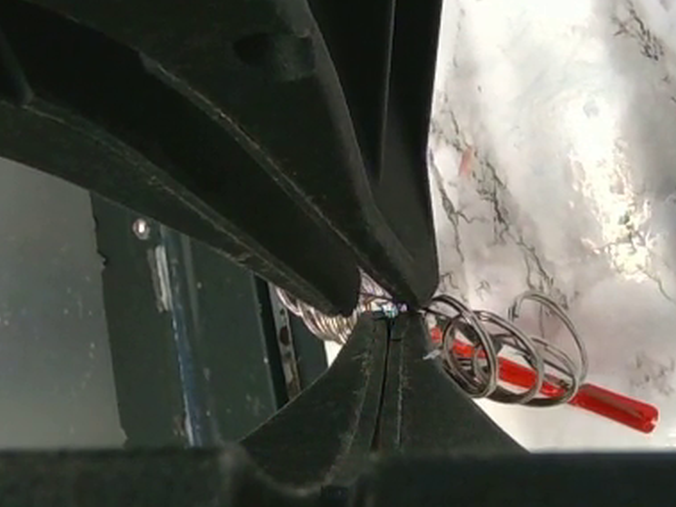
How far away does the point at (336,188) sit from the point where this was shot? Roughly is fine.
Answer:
roughly 10 cm
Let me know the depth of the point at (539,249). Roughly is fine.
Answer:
roughly 25 cm
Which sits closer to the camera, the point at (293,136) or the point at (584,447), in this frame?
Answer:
the point at (293,136)
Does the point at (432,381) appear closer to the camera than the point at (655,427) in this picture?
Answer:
yes
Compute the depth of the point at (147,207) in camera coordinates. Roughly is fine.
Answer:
roughly 11 cm
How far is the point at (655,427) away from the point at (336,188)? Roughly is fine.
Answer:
roughly 17 cm
